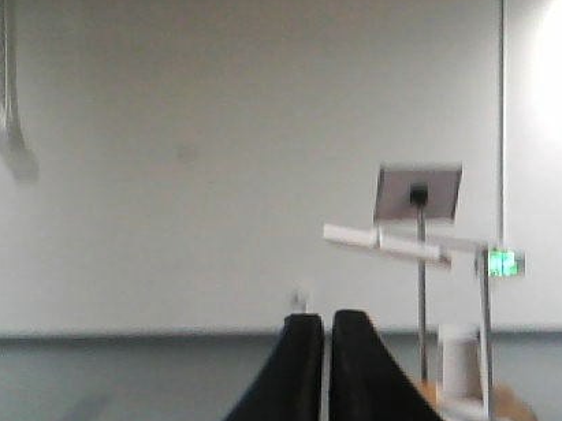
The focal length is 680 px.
What is the true 3D distance from the spot at (406, 178) to the spot at (371, 399) in inches? Number only.
83.0
In this picture, how far from the camera is the spot at (406, 178) in inches? Number only.
84.8
Compute the norm of the vector from the spot at (352, 416) to the spot at (449, 368). (in inches) Number only.
70.8
